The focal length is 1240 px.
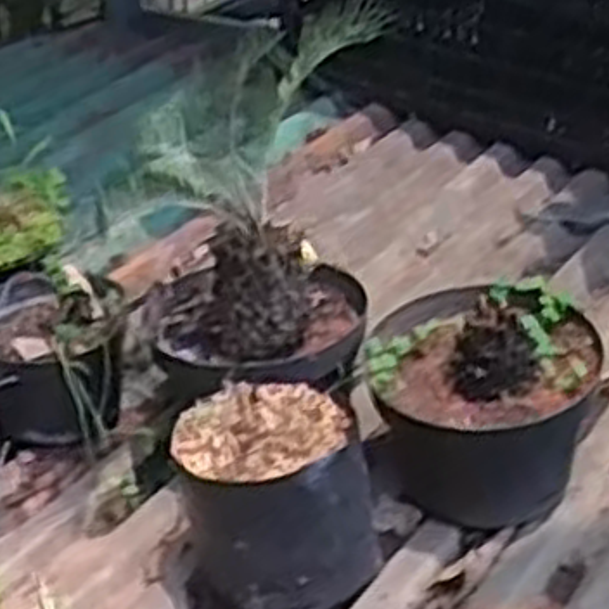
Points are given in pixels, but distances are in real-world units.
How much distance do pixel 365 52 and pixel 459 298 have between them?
83.4 cm

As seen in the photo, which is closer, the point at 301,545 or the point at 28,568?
the point at 301,545

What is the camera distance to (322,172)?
1.78 metres

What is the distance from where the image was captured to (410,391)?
110.6 cm

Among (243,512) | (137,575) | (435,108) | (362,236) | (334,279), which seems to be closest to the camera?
(243,512)

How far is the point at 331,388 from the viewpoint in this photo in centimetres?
107.2

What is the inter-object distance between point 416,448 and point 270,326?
0.17 meters

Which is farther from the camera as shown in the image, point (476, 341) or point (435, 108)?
point (435, 108)

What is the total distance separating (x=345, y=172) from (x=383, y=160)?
0.221 ft

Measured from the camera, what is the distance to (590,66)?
5.612 ft

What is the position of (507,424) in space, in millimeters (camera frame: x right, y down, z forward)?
(174, 103, 1051)

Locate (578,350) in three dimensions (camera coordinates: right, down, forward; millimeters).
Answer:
(252, 42, 1128)

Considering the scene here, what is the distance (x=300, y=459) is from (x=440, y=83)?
3.256 ft

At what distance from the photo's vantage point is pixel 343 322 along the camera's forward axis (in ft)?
4.03

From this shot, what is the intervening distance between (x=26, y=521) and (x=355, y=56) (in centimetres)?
98.5

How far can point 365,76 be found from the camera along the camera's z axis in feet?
6.26

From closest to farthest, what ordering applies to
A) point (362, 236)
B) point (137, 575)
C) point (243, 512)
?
1. point (243, 512)
2. point (137, 575)
3. point (362, 236)

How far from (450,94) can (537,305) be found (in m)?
0.77

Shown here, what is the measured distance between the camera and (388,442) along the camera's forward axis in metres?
1.13

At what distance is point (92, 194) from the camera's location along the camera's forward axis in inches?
71.05

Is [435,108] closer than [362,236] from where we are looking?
No

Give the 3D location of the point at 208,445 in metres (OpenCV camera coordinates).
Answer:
(-0.079, 0.117, 1.036)

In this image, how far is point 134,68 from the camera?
212.7 cm
